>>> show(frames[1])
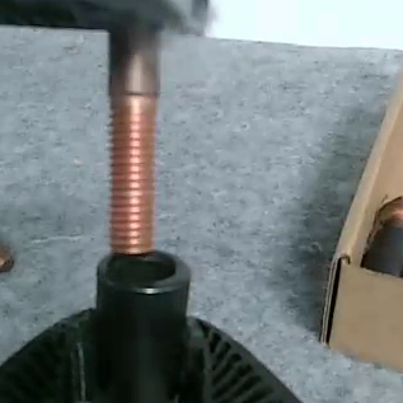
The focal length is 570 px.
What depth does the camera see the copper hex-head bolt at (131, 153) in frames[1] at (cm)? It's 11.2 centimetres away.
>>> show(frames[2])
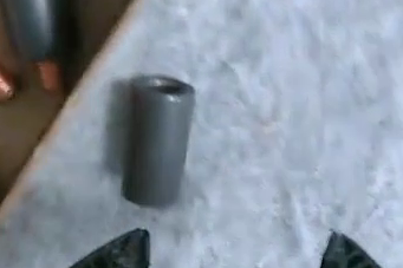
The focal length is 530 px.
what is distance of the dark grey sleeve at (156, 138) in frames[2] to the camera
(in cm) Looks like 15.2 centimetres.
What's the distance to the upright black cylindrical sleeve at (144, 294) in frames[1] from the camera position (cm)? 10.7 centimetres or so.
